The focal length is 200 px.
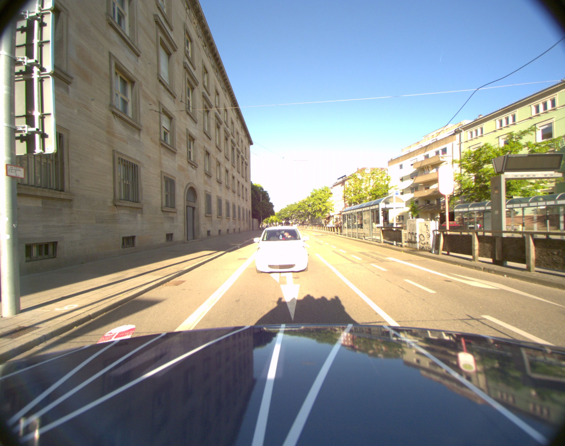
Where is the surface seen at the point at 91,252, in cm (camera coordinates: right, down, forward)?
(-739, 104, 764)

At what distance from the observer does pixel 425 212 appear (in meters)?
37.4

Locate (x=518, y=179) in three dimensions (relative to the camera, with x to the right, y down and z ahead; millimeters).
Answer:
(6722, -1309, 5670)

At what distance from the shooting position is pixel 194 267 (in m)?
7.81

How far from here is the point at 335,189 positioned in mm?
72455

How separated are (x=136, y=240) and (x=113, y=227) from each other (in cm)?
147

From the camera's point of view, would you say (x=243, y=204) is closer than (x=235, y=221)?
No

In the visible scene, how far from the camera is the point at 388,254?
31.7 feet

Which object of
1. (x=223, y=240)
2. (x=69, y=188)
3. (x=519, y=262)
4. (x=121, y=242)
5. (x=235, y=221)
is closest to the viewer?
(x=519, y=262)

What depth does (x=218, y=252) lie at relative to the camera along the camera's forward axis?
1183 centimetres

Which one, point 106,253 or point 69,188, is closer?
point 69,188

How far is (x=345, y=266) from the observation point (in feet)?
24.4

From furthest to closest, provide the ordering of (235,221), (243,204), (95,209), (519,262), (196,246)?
(243,204), (235,221), (196,246), (95,209), (519,262)

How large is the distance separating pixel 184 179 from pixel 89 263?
8.86 metres

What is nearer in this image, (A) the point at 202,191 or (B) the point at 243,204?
(A) the point at 202,191

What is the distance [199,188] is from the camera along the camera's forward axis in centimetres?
1735

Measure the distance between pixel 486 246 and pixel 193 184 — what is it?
17.4 m

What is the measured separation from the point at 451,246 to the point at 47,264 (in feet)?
45.0

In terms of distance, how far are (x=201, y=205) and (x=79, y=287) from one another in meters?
13.3

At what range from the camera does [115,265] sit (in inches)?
306

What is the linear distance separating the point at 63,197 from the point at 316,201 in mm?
63006

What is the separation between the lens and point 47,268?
6.17 meters

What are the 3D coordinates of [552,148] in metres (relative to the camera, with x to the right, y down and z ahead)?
(30.03, -8.60, 22.16)
